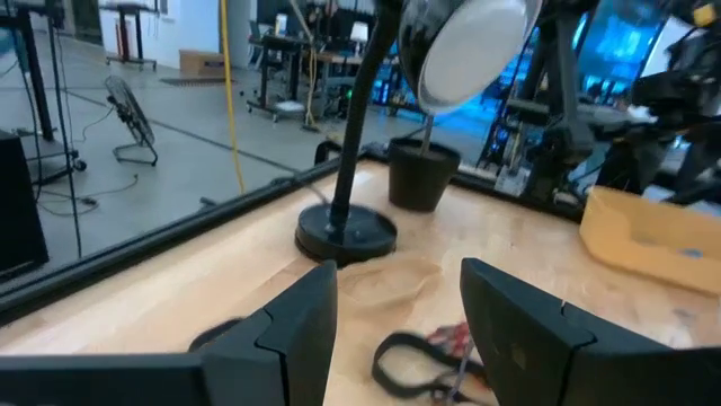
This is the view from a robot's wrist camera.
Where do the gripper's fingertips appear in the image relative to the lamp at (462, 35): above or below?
below
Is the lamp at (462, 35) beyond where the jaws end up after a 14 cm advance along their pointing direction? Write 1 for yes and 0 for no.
1
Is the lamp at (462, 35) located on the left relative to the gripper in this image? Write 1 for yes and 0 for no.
0
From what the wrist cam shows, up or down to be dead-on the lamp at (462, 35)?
up
